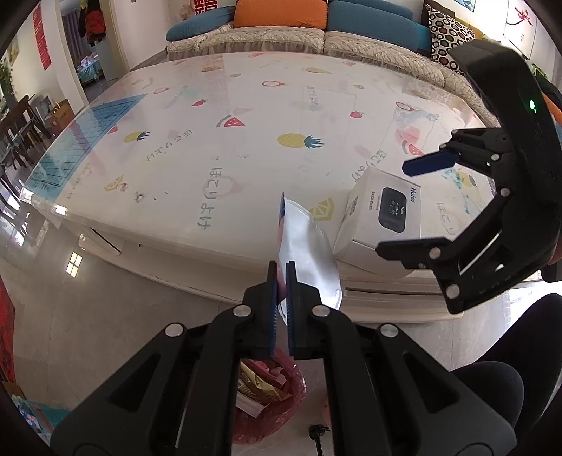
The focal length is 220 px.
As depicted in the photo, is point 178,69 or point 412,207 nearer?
point 412,207

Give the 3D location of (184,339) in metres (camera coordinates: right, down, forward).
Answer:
(-0.034, 0.042, 0.061)

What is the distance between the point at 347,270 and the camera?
0.545 ft

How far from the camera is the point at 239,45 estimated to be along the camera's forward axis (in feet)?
3.019

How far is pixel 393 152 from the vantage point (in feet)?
0.893

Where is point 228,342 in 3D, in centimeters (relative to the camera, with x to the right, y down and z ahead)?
(-1.7, 4.0, 6.1)

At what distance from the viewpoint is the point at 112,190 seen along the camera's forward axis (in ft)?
0.759

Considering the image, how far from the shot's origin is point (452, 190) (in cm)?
23.8

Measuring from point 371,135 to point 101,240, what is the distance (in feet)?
2.297

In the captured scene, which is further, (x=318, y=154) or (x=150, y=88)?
(x=150, y=88)

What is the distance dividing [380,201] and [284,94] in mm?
292

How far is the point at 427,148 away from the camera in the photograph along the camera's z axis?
0.286 metres

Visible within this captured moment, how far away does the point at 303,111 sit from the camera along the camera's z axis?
0.320m

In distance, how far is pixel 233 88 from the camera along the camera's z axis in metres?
0.373

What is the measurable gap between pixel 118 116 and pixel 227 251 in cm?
45.0

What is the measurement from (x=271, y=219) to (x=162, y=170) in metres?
0.164

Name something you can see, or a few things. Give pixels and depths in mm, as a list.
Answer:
- silvery foil pouch (309, 256): 138 mm
- white Haier box (383, 224): 159 mm
- bench (211, 133): 287 mm
- red bag (278, 403): 302 mm

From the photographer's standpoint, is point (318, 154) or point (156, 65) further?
point (156, 65)
